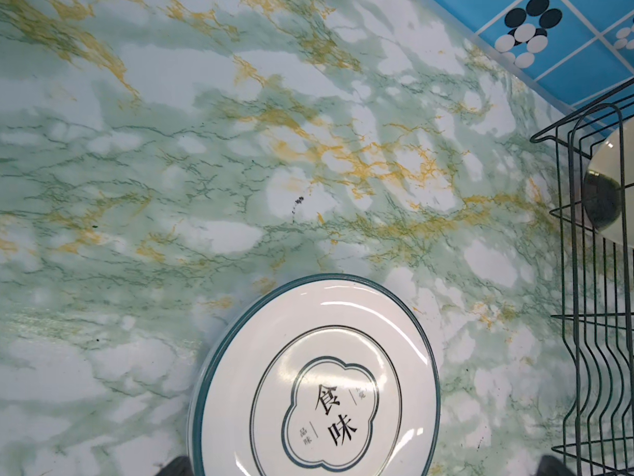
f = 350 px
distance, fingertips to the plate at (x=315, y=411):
6 in
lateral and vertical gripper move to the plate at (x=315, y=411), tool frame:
1 in left, 4 in down
